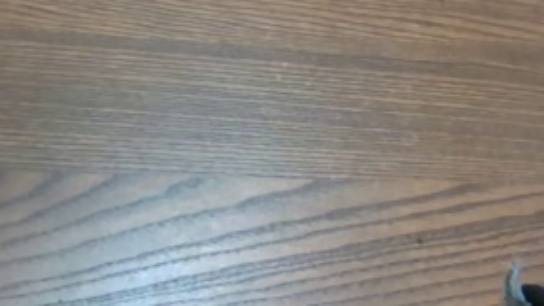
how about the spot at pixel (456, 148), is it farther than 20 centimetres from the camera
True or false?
True
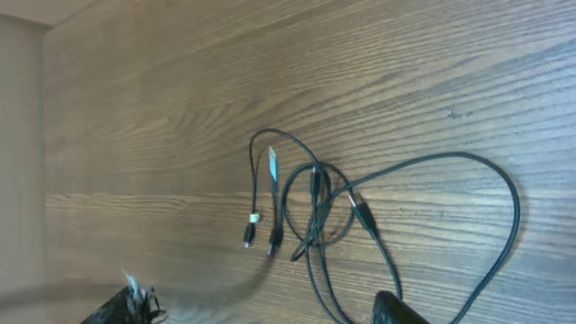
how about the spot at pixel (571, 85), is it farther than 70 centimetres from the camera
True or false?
False
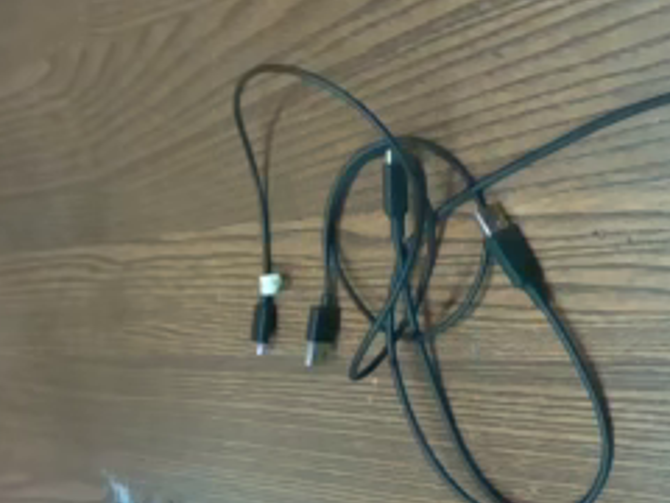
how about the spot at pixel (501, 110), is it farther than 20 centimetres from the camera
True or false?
True
